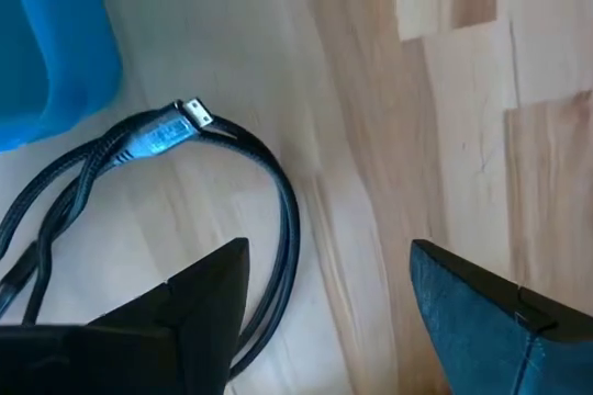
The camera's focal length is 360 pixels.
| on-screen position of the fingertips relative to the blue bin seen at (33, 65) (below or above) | below |
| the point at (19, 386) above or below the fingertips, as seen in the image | below |
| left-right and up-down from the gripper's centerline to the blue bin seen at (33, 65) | left 4.8 inches and up 2.3 inches |
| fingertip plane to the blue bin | 2.3 inches |
